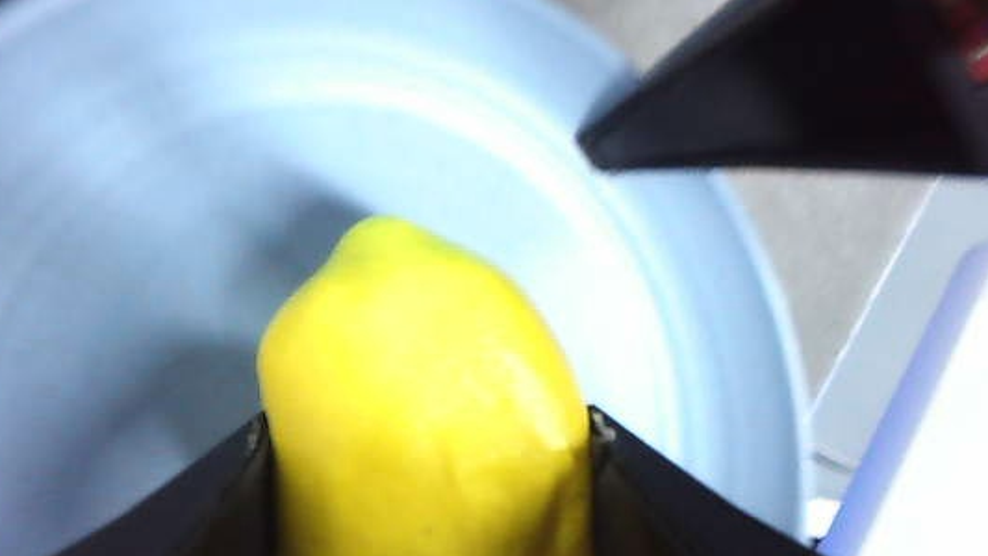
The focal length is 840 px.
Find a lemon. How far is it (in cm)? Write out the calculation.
Position in the image: (423, 399)
Edges: (276, 479), (586, 448)
Size in the image = √((586 - 276)² + (479 - 448)²) = 312 px
Real size ≈ 4.4 cm
Depth = focal length · real size / size in the image = 840 · 4.4 / 312 = 11.8 cm
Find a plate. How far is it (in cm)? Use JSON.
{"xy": [80, 208], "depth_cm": 18.1}
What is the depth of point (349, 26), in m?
0.20
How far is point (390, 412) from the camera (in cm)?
11.0
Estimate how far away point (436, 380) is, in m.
0.11
